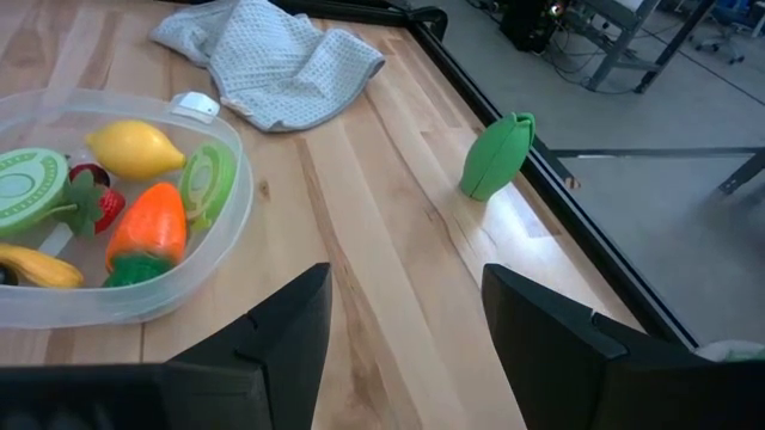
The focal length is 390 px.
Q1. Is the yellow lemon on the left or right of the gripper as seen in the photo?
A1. left

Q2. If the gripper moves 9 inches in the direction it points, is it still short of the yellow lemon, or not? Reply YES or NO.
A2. NO

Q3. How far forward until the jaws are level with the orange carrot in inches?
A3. around 4.2 inches

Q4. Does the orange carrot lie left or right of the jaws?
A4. left

